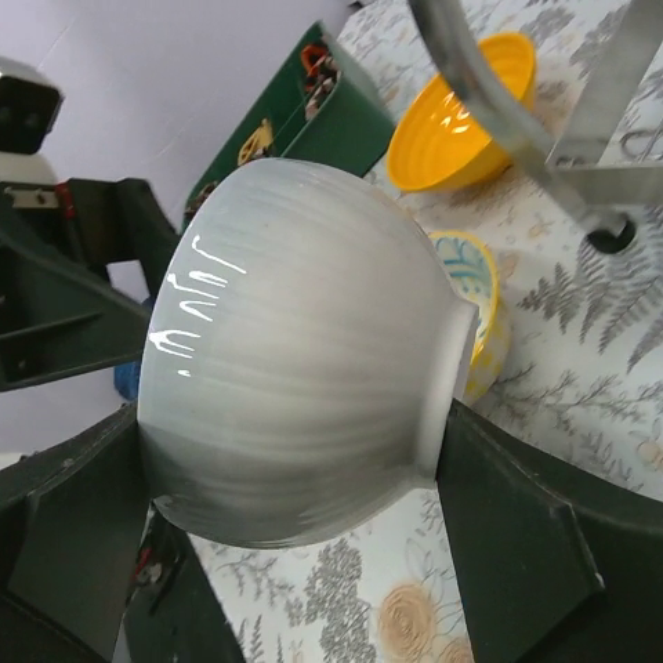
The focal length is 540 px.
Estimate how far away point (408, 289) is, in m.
0.128
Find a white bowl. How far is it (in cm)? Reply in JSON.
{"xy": [305, 365], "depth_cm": 11.4}
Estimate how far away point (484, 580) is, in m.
0.104
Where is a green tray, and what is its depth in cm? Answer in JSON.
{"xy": [348, 134], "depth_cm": 51.9}
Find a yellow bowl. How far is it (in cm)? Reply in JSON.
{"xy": [441, 151], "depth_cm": 42.5}
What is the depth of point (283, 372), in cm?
11.4
